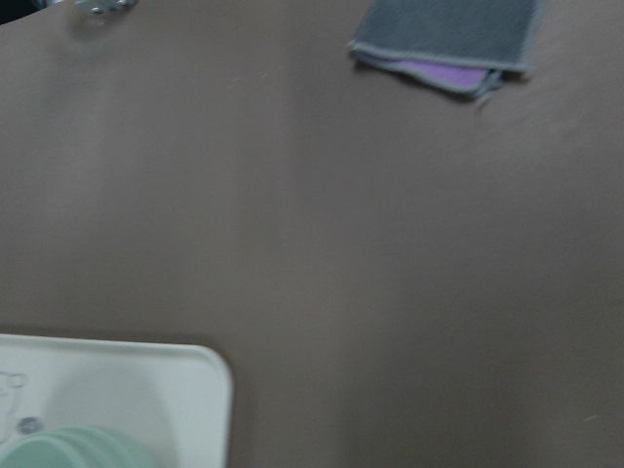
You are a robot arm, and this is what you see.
Query: How far does the camera sit from the point at (147,303)?
Result: About 0.393 m
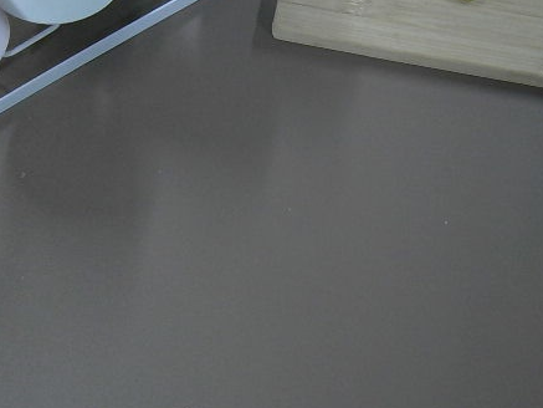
Query: How far does the camera sit from the point at (471,312)?
Result: About 0.364 m
